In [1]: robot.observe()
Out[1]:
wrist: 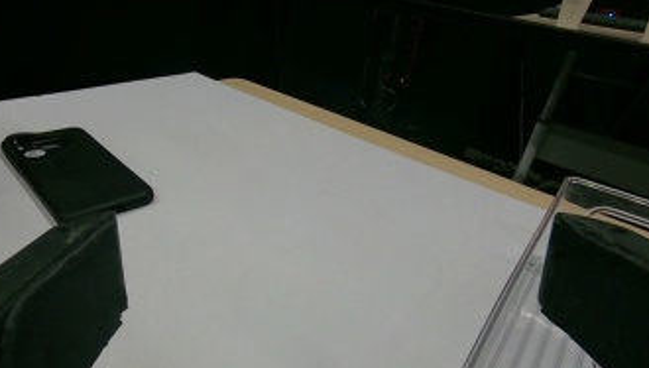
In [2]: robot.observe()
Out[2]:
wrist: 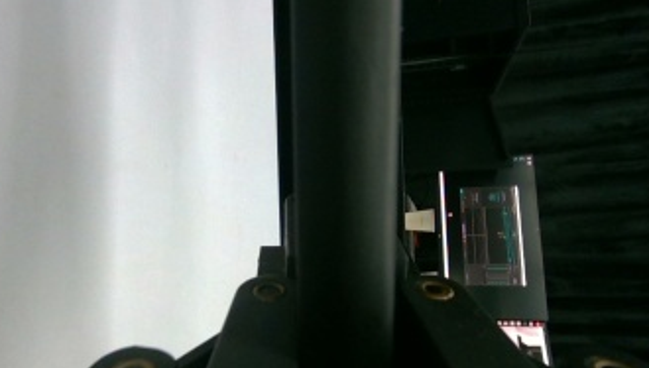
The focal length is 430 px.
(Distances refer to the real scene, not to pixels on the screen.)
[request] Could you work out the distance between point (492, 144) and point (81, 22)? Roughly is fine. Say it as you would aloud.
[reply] one hundred eighty-nine centimetres
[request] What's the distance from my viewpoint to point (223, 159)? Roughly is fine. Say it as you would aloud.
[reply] thirty centimetres
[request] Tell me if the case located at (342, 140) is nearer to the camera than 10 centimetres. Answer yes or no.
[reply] yes
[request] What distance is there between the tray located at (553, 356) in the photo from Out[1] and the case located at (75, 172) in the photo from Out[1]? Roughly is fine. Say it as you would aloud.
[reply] thirty-eight centimetres
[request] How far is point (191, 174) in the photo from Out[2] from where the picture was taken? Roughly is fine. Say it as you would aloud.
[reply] twenty-six centimetres
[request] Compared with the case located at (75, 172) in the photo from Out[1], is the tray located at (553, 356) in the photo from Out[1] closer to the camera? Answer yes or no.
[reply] yes
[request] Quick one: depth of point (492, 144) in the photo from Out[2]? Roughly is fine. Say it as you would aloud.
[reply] one hundred eighty-eight centimetres
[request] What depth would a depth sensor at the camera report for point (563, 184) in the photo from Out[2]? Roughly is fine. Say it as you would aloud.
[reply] two hundred twenty-one centimetres
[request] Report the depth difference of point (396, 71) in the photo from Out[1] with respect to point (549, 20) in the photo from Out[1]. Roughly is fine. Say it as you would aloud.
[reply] eighty-five centimetres
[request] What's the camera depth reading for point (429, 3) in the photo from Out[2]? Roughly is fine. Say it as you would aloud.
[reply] one hundred seventy-two centimetres
